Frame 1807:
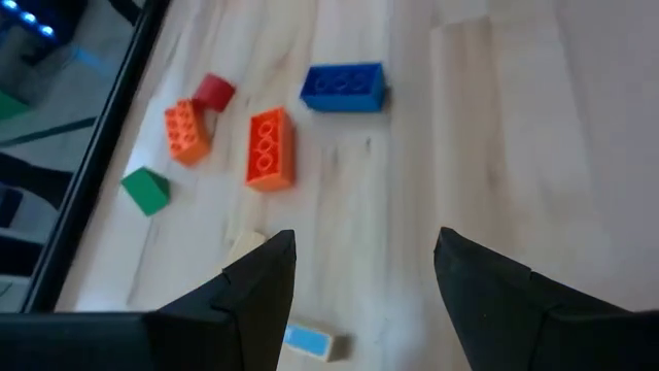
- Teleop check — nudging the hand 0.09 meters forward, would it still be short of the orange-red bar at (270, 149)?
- yes
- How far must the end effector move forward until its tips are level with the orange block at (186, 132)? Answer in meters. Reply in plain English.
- To be level with the orange block at (186, 132), the gripper must still advance 0.219 meters.
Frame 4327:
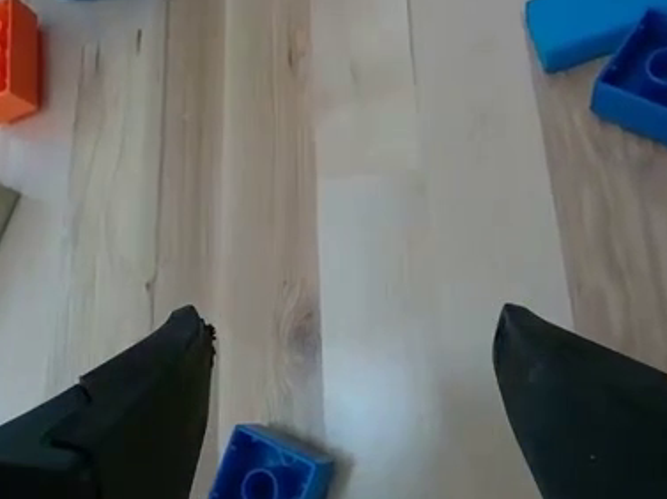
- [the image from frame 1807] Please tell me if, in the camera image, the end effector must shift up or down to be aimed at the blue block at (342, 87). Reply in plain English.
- To be aimed dead at the blue block at (342, 87), I should move in my camera view up.
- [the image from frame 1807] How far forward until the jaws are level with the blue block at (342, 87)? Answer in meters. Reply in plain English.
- Along where the gripper points, the separation between its tips and the blue block at (342, 87) is 0.175 meters.
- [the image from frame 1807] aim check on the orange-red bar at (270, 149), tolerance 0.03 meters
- no
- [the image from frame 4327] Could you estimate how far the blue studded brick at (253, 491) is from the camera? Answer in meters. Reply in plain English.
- The camera is separated from the blue studded brick at (253, 491) by 0.190 meters.
